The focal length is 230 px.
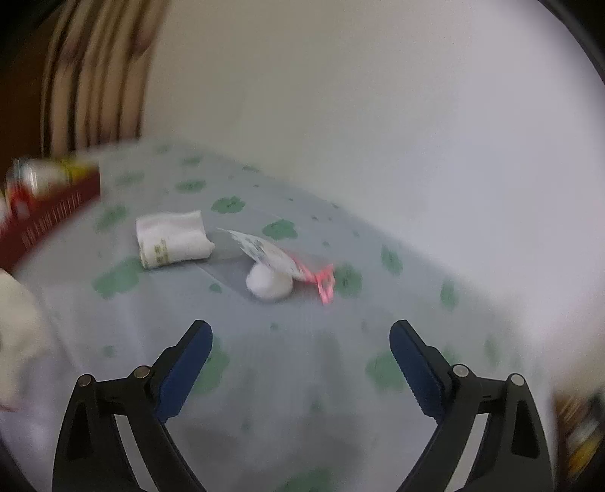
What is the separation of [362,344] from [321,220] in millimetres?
229

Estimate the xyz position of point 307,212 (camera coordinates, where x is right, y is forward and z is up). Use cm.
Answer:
(0.9, 39.8, 8.0)

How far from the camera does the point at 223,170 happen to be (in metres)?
0.450

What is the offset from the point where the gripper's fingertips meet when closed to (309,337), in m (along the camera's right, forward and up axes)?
(0.005, 0.076, -0.035)

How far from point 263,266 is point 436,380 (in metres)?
0.179

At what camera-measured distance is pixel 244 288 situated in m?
0.228

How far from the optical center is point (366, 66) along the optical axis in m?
0.295

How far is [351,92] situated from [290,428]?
47.3 centimetres

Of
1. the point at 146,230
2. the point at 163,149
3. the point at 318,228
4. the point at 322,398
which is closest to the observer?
the point at 322,398

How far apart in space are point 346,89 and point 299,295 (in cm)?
36.5

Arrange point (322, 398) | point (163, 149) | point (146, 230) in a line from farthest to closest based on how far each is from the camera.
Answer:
1. point (163, 149)
2. point (146, 230)
3. point (322, 398)

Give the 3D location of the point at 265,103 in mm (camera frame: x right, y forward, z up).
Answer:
(-79, 411, 326)

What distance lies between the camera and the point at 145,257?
19.8cm

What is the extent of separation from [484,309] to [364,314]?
0.937 feet

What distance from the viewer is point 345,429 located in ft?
0.461

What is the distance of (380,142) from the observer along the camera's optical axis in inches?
14.26

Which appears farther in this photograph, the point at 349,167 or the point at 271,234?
the point at 349,167

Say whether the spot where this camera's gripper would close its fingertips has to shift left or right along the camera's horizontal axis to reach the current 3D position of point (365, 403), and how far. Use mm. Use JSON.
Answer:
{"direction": "right", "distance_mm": 51}

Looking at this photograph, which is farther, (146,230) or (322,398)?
(146,230)

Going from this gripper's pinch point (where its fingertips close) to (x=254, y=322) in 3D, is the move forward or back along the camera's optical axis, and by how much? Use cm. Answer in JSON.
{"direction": "forward", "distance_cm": 7.0}

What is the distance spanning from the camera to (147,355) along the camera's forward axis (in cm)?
13.9

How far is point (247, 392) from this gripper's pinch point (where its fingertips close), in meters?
0.075

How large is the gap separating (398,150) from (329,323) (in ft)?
1.040

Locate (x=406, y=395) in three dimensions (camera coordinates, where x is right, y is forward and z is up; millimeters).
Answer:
(96, 175, -127)

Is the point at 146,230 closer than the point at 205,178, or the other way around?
the point at 146,230

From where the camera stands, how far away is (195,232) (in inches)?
8.73

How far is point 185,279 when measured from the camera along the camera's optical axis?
21.1 centimetres
